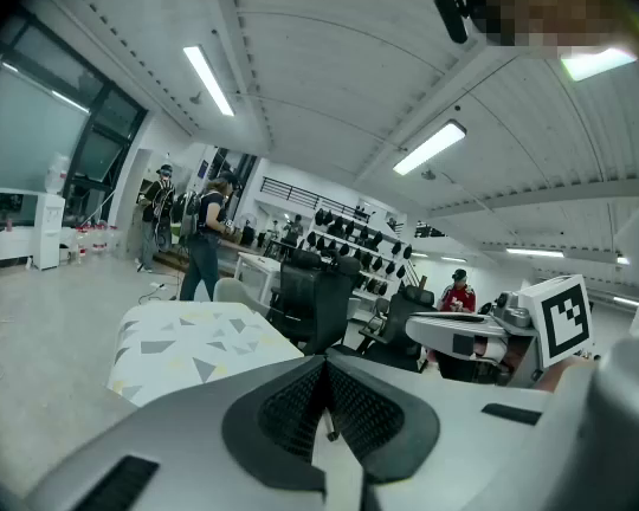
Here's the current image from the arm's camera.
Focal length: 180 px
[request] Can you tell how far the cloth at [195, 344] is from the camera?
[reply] The depth is 50.2 cm.
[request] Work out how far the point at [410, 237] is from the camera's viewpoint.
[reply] Roughly 378.3 cm.
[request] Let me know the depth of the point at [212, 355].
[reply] The depth is 48.7 cm.
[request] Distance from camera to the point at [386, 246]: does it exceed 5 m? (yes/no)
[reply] no
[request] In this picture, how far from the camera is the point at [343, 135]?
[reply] Maybe 245.4 cm.
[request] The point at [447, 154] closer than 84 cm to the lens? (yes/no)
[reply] no
